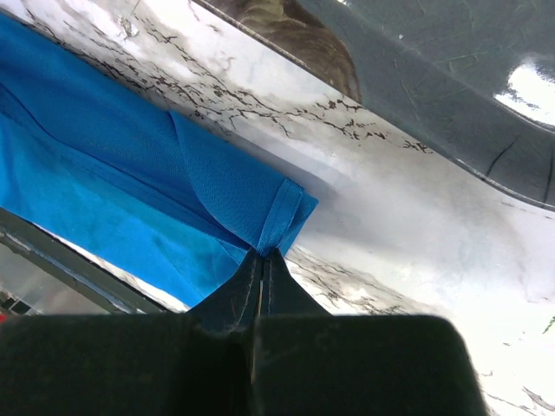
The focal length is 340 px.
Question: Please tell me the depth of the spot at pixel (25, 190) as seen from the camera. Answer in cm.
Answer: 25 centimeters.

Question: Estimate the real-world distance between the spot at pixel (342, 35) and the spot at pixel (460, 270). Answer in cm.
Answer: 10 centimeters.

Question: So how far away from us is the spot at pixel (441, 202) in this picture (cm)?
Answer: 12 centimeters.

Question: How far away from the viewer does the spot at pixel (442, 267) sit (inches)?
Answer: 6 inches.

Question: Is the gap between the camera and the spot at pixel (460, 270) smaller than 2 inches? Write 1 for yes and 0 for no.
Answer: 0

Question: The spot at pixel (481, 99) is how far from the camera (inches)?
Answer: 3 inches.

